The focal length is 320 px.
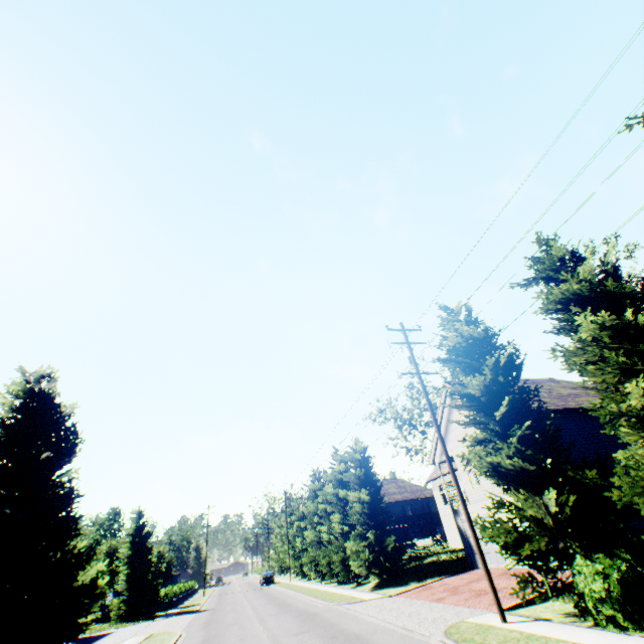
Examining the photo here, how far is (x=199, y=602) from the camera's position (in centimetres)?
3772

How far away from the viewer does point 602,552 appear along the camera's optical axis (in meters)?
9.51

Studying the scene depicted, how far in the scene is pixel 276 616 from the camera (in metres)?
19.6

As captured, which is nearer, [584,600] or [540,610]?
[584,600]

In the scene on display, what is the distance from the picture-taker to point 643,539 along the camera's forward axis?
1014cm

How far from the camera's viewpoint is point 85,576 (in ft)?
55.5

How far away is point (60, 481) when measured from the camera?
1733 cm

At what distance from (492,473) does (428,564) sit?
17.0 m

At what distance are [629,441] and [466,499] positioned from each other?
1724 cm

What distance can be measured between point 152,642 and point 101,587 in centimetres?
476

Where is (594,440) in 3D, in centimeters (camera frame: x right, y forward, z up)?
(1504, 1780, -653)

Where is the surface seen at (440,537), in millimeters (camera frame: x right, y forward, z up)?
(16925, 46094, -30897)

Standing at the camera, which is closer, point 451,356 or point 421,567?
point 451,356

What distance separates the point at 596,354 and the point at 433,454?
61.3 feet

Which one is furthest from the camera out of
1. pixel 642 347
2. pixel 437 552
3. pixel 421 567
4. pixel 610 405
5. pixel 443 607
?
pixel 437 552

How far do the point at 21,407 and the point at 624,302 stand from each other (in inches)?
1054

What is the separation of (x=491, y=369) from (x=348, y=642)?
11.4 metres

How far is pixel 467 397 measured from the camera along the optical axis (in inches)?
553

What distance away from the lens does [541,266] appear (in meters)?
11.3

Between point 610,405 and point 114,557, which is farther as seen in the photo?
point 114,557

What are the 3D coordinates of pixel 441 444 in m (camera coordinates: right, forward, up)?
(5.02, 13.56, -5.15)

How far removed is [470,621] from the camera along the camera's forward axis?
11156mm

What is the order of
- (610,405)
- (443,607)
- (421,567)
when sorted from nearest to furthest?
(610,405) < (443,607) < (421,567)
